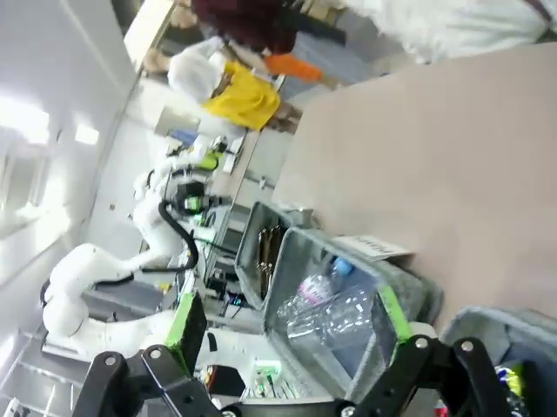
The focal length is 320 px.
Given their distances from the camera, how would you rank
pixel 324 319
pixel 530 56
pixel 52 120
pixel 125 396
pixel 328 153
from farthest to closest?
pixel 52 120, pixel 328 153, pixel 324 319, pixel 530 56, pixel 125 396

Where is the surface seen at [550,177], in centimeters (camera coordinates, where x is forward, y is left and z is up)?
(25.6, -29.9, 4.1)

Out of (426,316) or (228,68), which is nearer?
(426,316)

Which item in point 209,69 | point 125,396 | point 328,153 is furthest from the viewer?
point 209,69

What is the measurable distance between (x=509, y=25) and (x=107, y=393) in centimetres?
61.0

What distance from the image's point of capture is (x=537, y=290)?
24.2cm

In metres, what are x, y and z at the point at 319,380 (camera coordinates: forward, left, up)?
(0.448, -0.063, -0.260)

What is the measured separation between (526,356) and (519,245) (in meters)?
0.123

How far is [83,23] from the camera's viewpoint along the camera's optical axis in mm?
2159

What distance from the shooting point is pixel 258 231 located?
3.005ft

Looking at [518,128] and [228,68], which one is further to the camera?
[228,68]

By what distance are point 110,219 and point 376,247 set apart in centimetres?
479.5

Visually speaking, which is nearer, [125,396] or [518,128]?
[125,396]

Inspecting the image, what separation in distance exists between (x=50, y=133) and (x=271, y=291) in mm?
3014

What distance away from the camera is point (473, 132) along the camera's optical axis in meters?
0.379

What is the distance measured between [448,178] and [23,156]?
3001 millimetres

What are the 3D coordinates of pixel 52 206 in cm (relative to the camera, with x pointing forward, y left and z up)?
(297.3, 259.6, 9.6)

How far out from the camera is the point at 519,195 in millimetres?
293

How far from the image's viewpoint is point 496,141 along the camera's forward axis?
33.7 cm

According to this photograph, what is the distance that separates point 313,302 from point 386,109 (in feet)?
1.328

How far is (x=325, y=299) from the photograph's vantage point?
21.82 inches

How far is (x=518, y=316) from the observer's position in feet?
0.646

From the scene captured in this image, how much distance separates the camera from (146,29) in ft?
11.308
